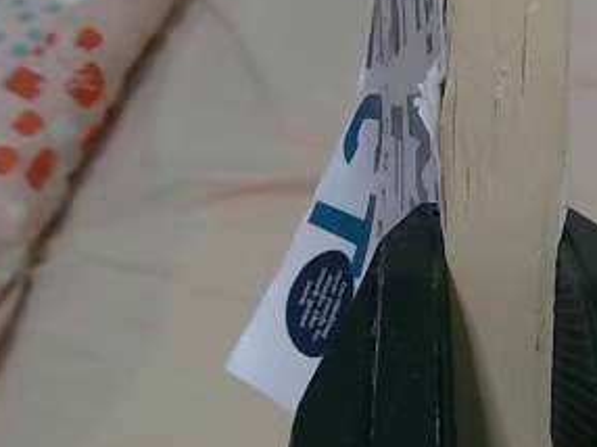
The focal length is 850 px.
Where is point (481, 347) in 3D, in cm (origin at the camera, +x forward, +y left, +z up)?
(8.5, -1.8, -1.2)

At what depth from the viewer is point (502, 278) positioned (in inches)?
3.38

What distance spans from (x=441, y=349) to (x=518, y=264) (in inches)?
0.60

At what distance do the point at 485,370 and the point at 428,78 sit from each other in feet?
0.115

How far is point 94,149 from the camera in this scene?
756 mm

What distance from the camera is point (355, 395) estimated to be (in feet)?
0.245

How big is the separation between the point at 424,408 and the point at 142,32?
0.759 m

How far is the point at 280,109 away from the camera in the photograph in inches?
25.52

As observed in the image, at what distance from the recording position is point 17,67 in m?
0.691

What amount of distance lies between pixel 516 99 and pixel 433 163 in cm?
1.2

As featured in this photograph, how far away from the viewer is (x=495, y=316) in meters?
0.085

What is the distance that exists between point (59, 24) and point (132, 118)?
0.098m

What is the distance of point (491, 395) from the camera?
3.29 inches

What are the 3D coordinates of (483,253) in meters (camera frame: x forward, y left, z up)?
(0.087, -0.019, -0.003)

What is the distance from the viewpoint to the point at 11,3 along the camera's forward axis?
73.5cm

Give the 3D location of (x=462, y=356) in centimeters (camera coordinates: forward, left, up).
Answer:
(8.5, -1.6, -1.3)

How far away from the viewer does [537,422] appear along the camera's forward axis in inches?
3.25

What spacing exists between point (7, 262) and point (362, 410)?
61.4cm
